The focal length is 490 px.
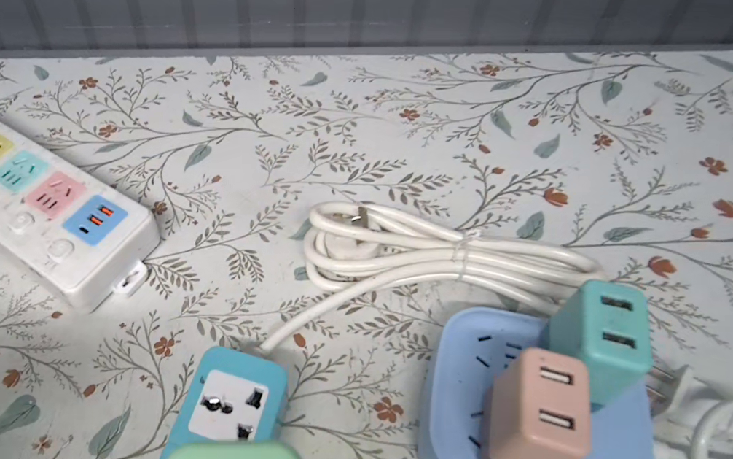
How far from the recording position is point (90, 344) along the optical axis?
27.4 centimetres

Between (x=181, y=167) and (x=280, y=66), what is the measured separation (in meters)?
0.149

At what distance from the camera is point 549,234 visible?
37.7 centimetres

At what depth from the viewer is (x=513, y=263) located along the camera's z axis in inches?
13.05

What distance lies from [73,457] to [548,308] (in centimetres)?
29.1

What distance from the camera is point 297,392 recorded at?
0.277 m

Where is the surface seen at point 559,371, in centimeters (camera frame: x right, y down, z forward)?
(7.5, 5.6, 22.2)

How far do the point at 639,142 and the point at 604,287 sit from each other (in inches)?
9.06

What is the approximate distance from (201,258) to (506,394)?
205mm

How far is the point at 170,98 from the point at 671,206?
0.394 metres

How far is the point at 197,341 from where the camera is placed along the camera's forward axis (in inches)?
11.30

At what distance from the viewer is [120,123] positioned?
0.407 m

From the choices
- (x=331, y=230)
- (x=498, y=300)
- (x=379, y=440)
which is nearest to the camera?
(x=379, y=440)

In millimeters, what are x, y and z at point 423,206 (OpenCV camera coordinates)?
(36, -14, 383)

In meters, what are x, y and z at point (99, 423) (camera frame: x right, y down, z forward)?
(-0.151, 0.103, 0.245)

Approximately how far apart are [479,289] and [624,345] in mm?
113

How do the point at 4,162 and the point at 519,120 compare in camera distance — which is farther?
the point at 519,120

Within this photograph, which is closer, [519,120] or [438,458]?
[438,458]

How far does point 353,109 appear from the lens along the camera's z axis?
445 millimetres

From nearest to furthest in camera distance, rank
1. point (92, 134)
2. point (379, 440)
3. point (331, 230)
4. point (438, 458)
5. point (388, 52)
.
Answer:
1. point (438, 458)
2. point (379, 440)
3. point (331, 230)
4. point (92, 134)
5. point (388, 52)

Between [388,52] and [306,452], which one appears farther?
[388,52]

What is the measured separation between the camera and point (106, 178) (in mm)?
365

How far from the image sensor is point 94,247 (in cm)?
28.5
